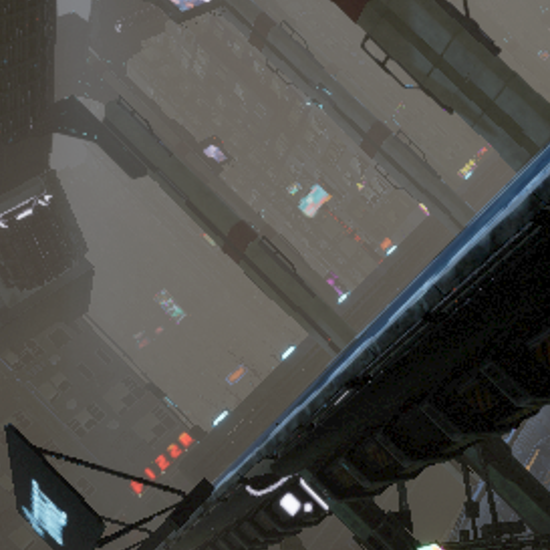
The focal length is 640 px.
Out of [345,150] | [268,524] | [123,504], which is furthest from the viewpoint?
[345,150]

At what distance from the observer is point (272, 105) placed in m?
69.0

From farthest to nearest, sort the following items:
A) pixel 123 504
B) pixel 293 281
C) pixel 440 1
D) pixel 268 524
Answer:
pixel 123 504
pixel 293 281
pixel 440 1
pixel 268 524

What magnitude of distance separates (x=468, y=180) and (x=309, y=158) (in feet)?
73.1

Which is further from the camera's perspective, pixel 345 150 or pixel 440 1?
pixel 345 150

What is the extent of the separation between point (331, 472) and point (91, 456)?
126 ft

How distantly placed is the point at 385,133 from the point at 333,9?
44.2m

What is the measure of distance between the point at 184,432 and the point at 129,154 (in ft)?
81.7

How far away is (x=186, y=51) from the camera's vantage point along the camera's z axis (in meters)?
76.0

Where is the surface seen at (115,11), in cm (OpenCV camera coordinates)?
(-1138, -1989, 4952)

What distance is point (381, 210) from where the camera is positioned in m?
73.1

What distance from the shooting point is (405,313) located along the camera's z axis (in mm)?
4876

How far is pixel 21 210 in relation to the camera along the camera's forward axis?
118 feet

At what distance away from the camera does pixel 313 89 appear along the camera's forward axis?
3603cm

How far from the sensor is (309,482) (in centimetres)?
1130

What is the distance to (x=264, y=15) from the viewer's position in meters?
35.7

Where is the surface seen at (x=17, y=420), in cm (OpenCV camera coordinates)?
(-1574, 879, 4831)

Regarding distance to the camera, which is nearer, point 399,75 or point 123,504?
point 123,504

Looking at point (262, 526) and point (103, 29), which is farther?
point (103, 29)

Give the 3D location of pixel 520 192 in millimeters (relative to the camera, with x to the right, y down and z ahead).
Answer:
(1876, -629, 4610)

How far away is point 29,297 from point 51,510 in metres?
28.5

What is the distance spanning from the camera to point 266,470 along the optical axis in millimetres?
14393

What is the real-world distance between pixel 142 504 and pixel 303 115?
39.4 metres
